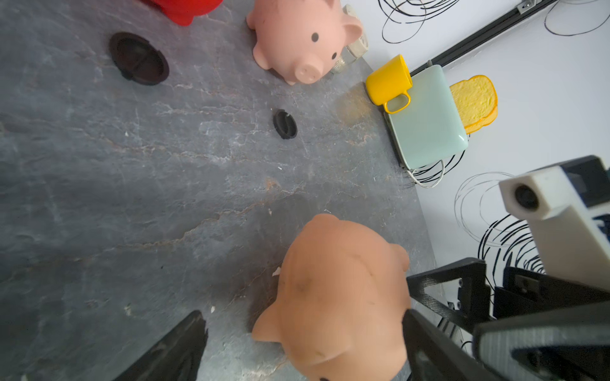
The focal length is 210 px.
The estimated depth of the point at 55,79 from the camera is 12 cm.
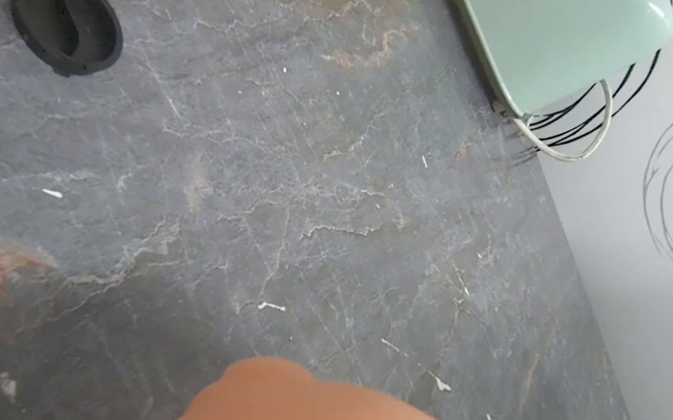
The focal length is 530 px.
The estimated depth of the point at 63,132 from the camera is 16 cm.
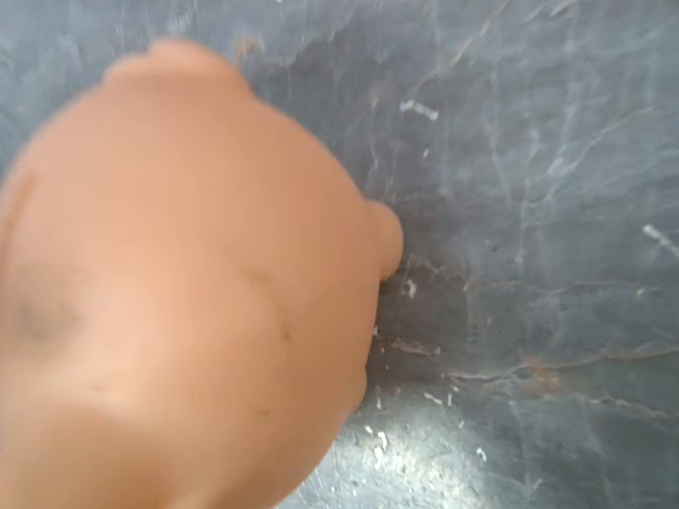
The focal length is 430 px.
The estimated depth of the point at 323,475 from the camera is 16 cm.
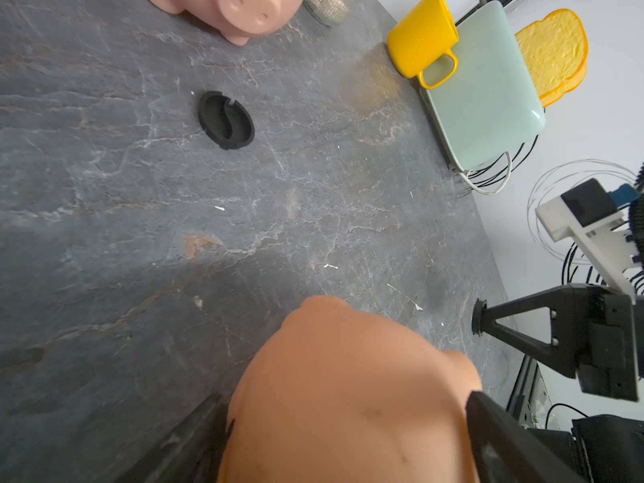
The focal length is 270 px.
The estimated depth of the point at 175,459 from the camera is 7 cm.
